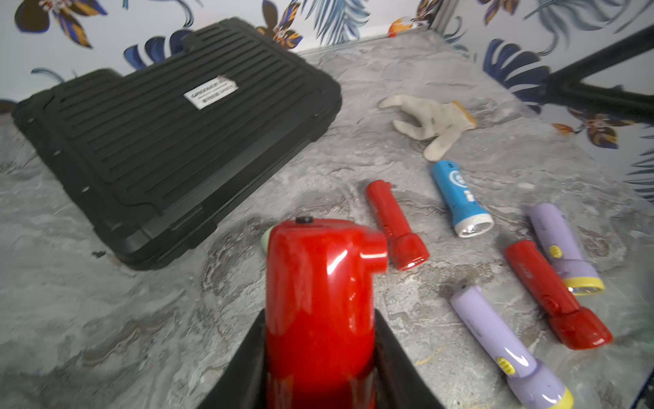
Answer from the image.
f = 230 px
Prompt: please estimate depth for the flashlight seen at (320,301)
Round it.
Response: 6 cm

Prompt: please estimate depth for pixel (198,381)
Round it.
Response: 23 cm

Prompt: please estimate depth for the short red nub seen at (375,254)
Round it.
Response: 7 cm

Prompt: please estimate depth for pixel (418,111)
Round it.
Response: 44 cm

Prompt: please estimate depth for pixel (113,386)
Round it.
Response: 22 cm

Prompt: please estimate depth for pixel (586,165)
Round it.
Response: 45 cm

